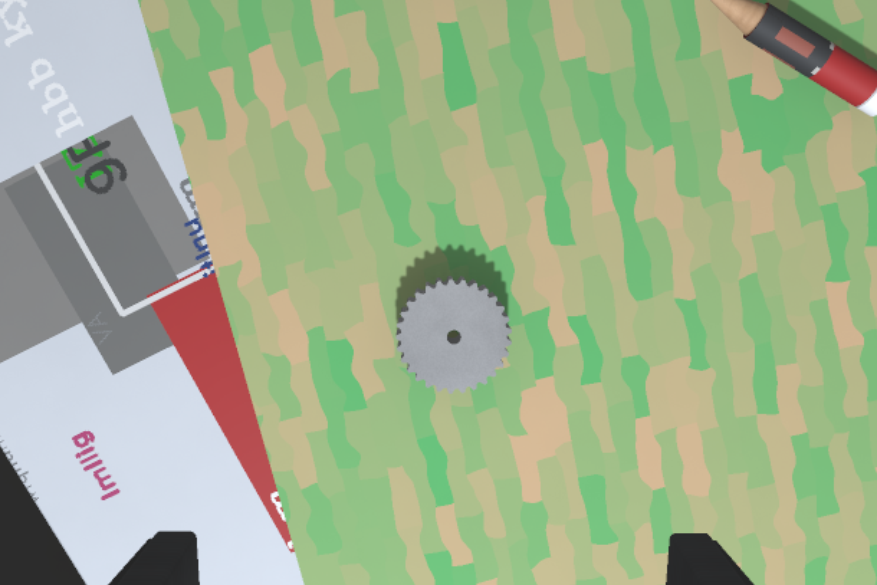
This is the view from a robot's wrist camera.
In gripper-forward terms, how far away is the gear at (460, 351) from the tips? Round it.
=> 9 in from the fingertips.
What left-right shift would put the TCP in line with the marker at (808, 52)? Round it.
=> That's 6 in right.
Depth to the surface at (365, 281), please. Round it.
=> Approximately 14 in.
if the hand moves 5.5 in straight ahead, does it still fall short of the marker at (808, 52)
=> Yes
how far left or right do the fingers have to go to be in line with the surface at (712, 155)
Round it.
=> Around 5 in right.
